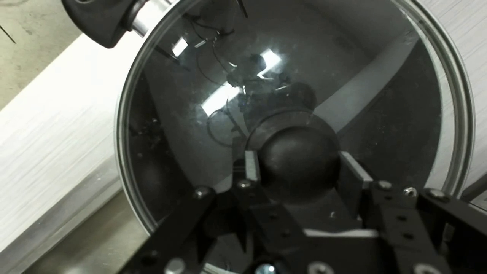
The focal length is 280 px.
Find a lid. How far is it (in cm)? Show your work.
Pixel: (328, 67)
Edge pixels: (118, 116), (471, 111)
Size in pixels = √((471 − 118)² + (116 − 111)²) = 353 px
True size ≈ 24.3 cm
Depth = focal length × true size / size in pixels = 280 × 24.3 / 353 = 19.3 cm
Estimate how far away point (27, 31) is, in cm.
108.8
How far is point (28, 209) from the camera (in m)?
0.311
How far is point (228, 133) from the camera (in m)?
0.208
